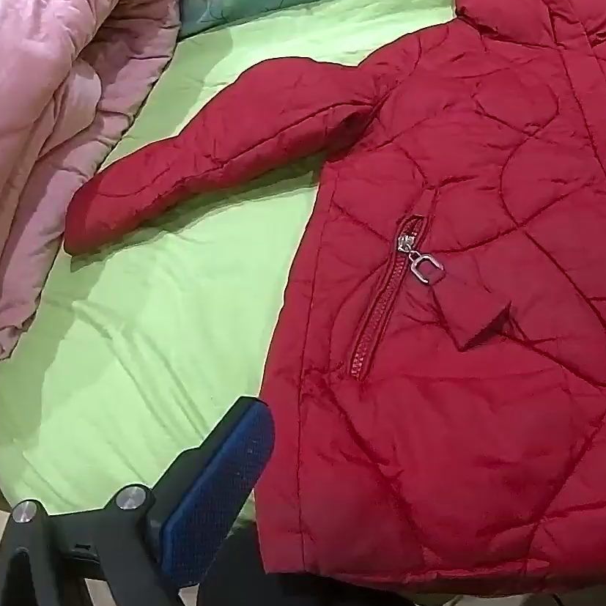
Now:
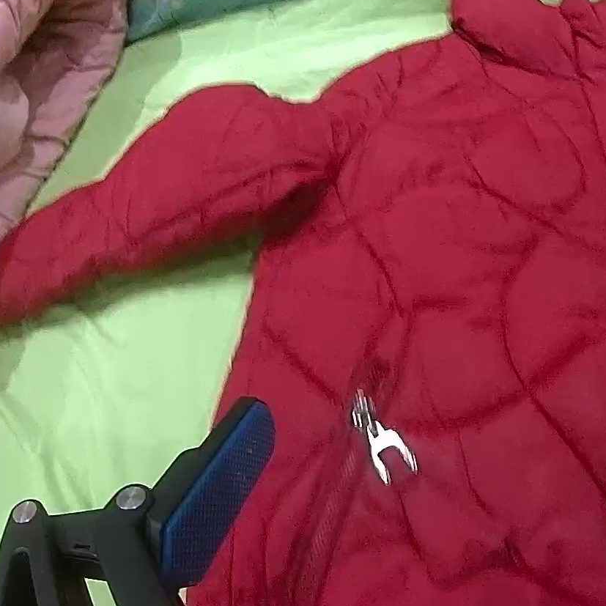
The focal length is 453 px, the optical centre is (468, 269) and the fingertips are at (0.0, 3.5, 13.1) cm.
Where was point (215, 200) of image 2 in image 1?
[290, 128]
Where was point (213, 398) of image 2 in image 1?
[288, 262]
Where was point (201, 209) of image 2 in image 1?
[279, 135]
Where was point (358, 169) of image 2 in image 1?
[394, 106]
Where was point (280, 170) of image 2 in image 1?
[340, 105]
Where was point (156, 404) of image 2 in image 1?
[238, 277]
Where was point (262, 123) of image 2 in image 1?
[323, 78]
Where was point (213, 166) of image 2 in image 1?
[288, 106]
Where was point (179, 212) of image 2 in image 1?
[260, 139]
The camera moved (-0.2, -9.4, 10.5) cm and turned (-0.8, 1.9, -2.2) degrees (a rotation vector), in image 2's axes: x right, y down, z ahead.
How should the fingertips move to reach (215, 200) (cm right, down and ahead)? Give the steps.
In image 1: (290, 128)
Lens distortion: too large to triangulate
Depth ≈ 26.2 cm
Right of the camera ≈ -16.7 cm
Down from the camera ≈ -4.5 cm
Offset = (right, down, depth) − fingertips = (-16.7, -4.5, 26.2) − (0.0, 3.5, 13.1) = (-16.7, -8.0, 13.1) cm
Between the fingers? no
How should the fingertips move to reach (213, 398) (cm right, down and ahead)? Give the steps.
In image 1: (288, 262)
Lens distortion: too large to triangulate
Depth ≈ 23.4 cm
Right of the camera ≈ -15.4 cm
Down from the camera ≈ 7.9 cm
Offset = (right, down, depth) − fingertips = (-15.4, 7.9, 23.4) − (0.0, 3.5, 13.1) = (-15.4, 4.4, 10.3) cm
Between the fingers? no
